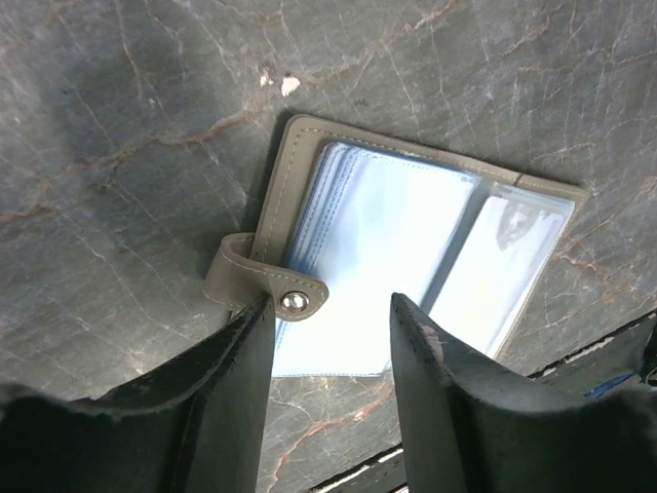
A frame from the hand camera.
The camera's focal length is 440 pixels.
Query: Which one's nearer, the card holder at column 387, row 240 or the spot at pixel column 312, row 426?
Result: The card holder at column 387, row 240 is nearer the lens.
